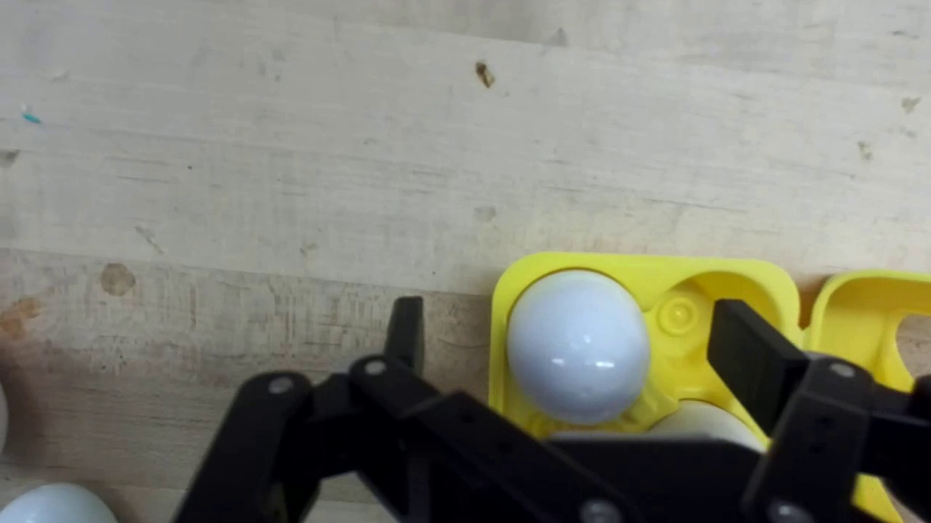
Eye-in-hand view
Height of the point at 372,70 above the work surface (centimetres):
0.0
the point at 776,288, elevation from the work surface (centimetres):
2.9
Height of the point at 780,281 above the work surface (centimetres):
2.9
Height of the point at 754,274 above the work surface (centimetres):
2.9
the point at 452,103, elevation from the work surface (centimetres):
0.0
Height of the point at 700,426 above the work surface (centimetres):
3.7
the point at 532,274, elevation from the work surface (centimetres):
2.8
